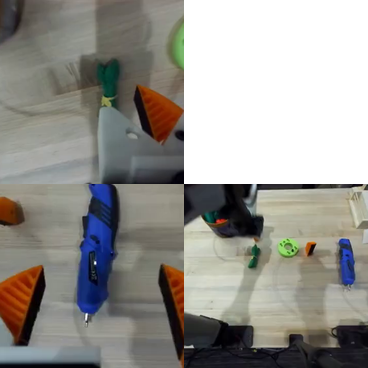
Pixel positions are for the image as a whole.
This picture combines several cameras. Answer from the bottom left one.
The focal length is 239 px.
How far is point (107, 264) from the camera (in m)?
0.362
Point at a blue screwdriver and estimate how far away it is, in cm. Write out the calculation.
Location: (97, 256)
Opposite edges: (80, 251), (115, 255)
Size in the image = sqrt((115 - 80)^2 + (255 - 251)^2) = 35 px
Real size: about 5.3 cm
Depth = focal length * real size / size in the image = 239 * 5.3 / 35 = 36.2 cm
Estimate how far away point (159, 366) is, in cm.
39.5
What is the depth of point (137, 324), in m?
0.396
